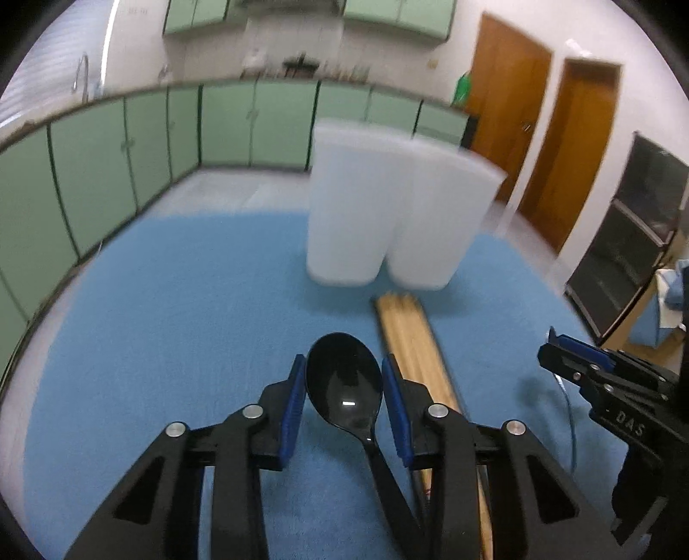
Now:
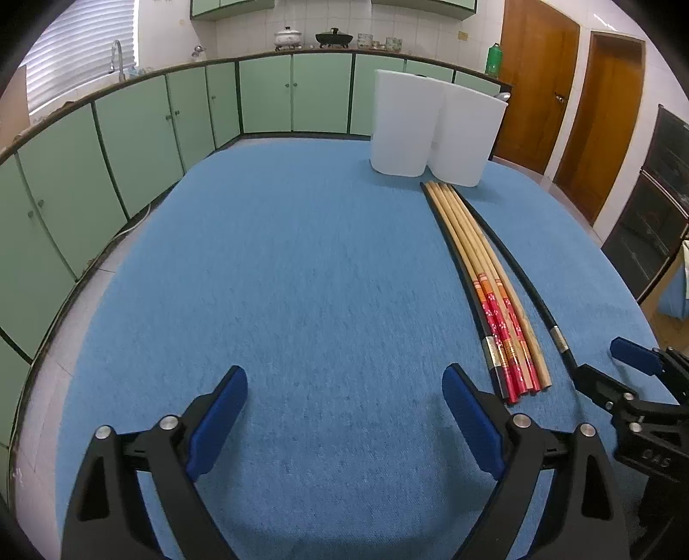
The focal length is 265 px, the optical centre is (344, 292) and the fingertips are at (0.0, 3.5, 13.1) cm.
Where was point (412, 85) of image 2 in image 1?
[370, 157]
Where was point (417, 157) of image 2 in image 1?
[369, 255]
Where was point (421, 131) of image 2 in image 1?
[378, 221]
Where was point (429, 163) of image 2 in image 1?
[387, 256]
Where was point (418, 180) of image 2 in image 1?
[368, 292]
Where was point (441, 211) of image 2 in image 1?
[395, 354]
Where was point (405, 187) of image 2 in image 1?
[348, 309]
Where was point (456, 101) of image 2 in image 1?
[430, 176]
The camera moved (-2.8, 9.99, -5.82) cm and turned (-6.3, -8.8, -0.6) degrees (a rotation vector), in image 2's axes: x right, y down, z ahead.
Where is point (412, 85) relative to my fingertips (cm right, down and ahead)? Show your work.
In image 1: (370, 157)
Lens distortion: too large to triangulate
Depth by eye: about 19.1 cm
Right of the camera: about 6.6 cm
Down from the camera: about -20.0 cm
Offset = (right, down, depth) - fingertips = (6.6, -20.0, 19.1) - (0.0, 3.5, 13.1) = (6.6, -23.5, 6.0) cm
Between the fingers? no
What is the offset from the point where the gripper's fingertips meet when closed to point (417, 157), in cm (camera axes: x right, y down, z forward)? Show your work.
In image 1: (369, 255)
Lens distortion: too large to triangulate
Depth by eye: about 26.2 cm
Right of the camera: about 8.2 cm
Down from the camera: about -15.2 cm
Offset = (right, down, depth) - fingertips = (8.2, -15.2, 26.2) - (0.0, 3.5, 13.1) = (8.2, -18.7, 13.1) cm
Between the fingers? no
